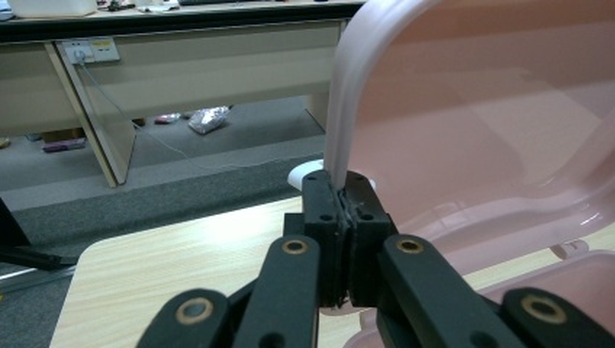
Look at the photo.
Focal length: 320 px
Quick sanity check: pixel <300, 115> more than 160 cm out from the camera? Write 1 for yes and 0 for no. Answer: 1
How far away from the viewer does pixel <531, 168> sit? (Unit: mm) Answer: 205 mm.
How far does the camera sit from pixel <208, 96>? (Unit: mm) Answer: 1435 mm.
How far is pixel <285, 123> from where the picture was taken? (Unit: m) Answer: 2.030 m.
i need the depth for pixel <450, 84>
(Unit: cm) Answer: 16.3 cm.
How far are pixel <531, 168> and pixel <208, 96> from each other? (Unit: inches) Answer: 55.7 in.
